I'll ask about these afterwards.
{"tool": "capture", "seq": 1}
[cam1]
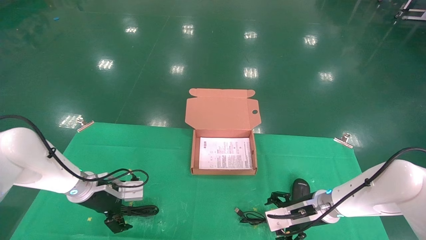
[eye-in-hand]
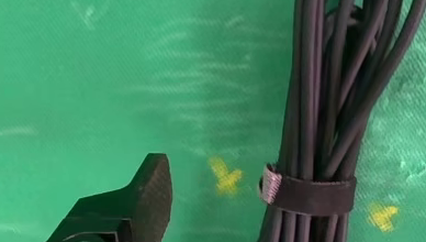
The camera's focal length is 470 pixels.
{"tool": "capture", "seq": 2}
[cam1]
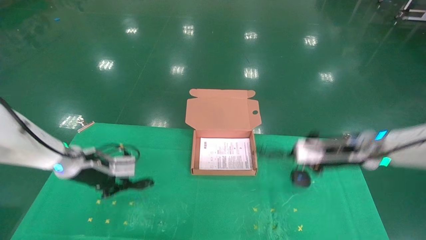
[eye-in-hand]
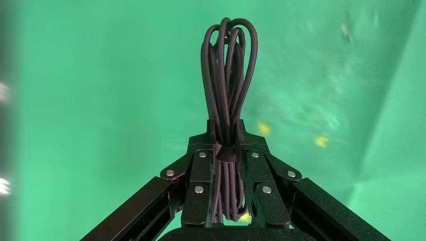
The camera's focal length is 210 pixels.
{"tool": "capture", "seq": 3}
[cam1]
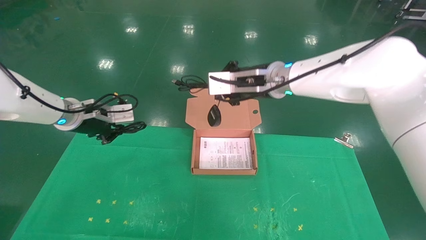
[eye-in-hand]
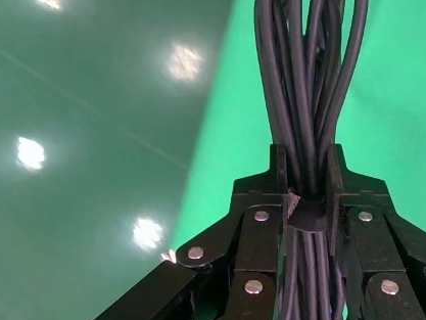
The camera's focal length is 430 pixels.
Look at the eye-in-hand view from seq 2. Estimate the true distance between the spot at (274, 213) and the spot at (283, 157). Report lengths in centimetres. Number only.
24.8
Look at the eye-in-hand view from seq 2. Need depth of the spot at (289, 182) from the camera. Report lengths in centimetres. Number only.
10.1
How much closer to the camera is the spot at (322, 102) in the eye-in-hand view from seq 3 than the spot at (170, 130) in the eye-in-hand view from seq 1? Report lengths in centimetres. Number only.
5.4
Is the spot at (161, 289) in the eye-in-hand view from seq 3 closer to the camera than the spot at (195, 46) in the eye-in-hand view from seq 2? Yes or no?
Yes.
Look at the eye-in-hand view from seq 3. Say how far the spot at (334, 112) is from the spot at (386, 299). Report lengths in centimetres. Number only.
8.0
